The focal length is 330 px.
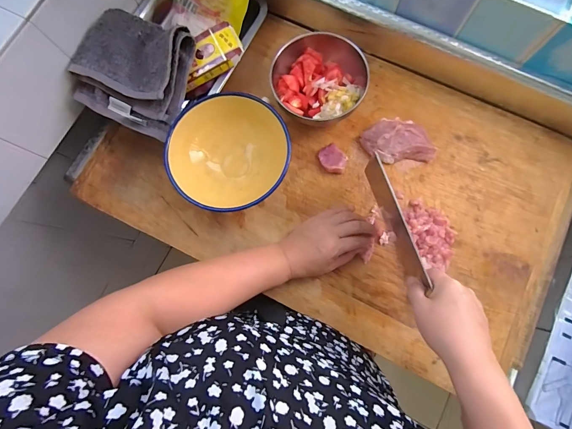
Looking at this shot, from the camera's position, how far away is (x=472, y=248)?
19.40 inches

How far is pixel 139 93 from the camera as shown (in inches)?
19.06

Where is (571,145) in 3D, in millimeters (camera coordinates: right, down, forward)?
(466, -113, 505)

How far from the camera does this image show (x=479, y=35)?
0.45 m

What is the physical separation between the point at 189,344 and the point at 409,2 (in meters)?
0.52

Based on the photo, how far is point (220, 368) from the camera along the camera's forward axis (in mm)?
247

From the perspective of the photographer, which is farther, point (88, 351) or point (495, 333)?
point (495, 333)

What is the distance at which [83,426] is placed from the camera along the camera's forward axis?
0.20 m

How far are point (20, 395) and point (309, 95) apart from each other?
46.2cm

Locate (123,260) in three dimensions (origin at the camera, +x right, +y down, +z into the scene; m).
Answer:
(-0.504, 0.140, 1.045)

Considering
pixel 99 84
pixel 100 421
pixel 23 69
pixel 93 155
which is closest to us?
pixel 100 421

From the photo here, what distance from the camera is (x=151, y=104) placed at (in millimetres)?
486

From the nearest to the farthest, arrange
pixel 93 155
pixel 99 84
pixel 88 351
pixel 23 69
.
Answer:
pixel 88 351
pixel 23 69
pixel 99 84
pixel 93 155

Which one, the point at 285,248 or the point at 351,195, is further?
the point at 351,195

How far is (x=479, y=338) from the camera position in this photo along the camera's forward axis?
1.037 feet

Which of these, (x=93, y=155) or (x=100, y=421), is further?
(x=93, y=155)

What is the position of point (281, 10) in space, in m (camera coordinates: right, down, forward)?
(-0.007, -0.354, 0.547)

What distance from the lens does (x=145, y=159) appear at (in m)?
0.54

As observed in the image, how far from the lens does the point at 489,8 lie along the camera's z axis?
40.6 cm

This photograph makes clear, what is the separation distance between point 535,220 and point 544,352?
0.26 meters

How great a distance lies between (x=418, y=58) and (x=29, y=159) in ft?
2.13

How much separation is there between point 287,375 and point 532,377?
22.07 inches

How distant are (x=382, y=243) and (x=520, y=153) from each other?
276 mm
